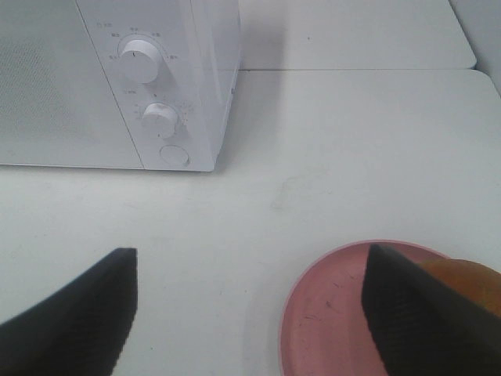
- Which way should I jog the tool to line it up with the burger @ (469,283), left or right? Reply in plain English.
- To center on the burger @ (469,283), the arm must translate right.
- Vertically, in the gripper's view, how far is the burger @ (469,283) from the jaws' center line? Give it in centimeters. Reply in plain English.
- In tool coordinates, the vertical delta from the gripper's pointing axis to the burger @ (469,283) is 10.6cm down.
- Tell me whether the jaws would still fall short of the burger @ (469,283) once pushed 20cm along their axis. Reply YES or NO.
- NO.
